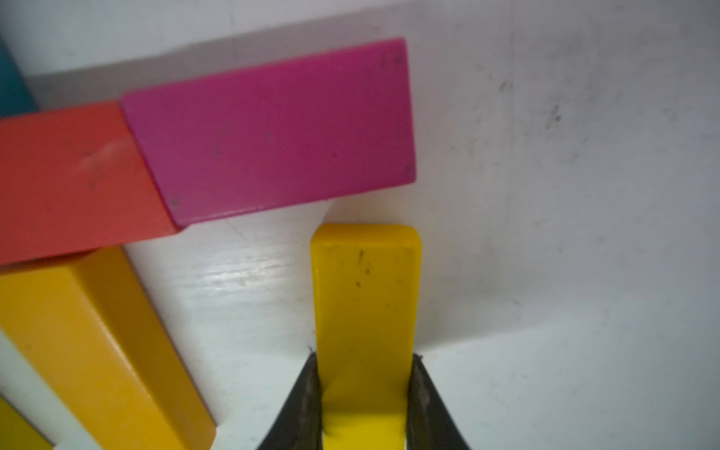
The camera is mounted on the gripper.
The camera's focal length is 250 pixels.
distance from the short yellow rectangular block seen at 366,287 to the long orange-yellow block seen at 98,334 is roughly 7.7cm
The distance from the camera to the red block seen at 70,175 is 5.5cm.
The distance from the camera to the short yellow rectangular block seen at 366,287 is 7.0cm.
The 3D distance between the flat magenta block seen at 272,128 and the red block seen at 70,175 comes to 4.6cm.
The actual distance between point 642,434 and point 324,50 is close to 22.4cm.
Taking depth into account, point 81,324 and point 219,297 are 3.4cm apart.
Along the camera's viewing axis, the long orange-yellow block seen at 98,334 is 7.2cm out.
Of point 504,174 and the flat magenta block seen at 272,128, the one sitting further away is point 504,174.
